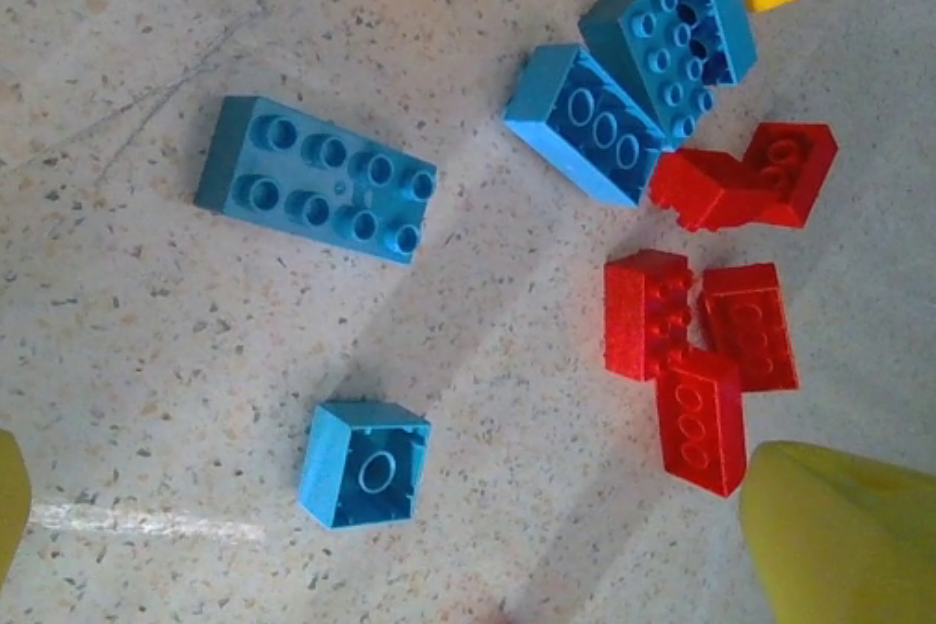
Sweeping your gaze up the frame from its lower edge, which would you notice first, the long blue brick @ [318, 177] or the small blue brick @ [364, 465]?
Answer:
The small blue brick
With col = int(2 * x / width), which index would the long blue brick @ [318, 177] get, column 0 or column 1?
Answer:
Column 0
